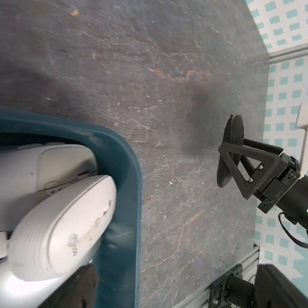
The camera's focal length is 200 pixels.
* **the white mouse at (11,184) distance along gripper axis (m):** 0.057
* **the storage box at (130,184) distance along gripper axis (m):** 0.109
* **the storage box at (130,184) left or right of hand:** left
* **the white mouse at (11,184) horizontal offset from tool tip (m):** 0.115 left
